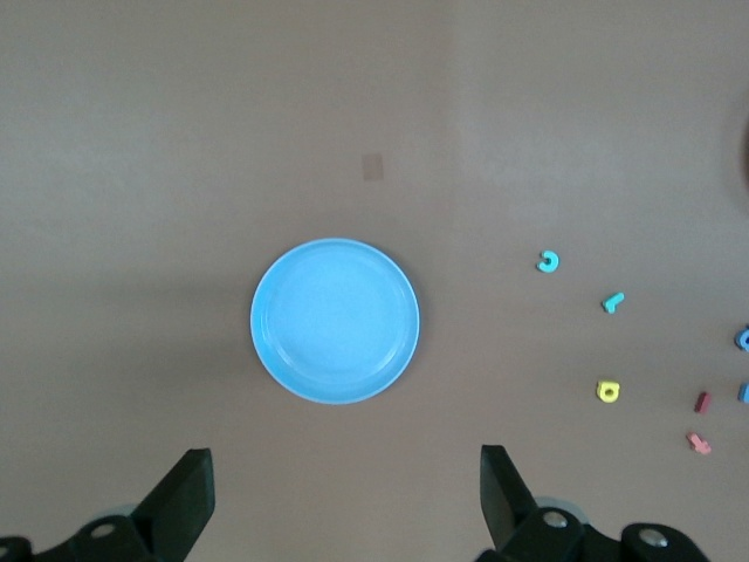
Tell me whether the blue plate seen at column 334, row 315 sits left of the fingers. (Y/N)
Y
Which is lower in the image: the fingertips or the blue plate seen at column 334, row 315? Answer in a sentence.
In the image, the fingertips appear lower than the blue plate seen at column 334, row 315.
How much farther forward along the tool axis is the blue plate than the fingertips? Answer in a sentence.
For the fingertips to be even with the blue plate, the arm must advance 0.389 m.
